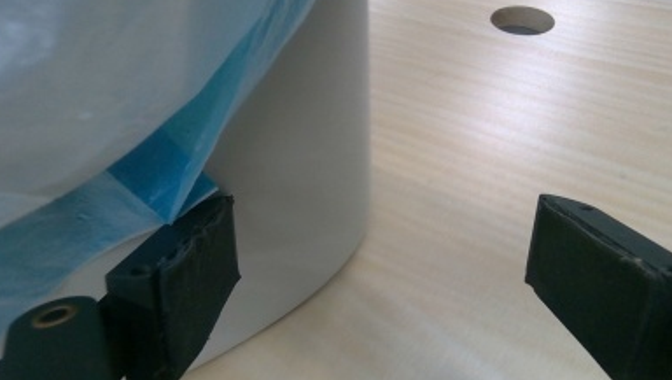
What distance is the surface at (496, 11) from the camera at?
It's about 31.9 cm away.
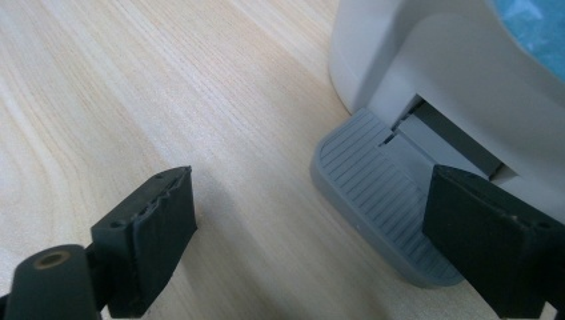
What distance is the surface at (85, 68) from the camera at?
It's about 13.6 cm away.
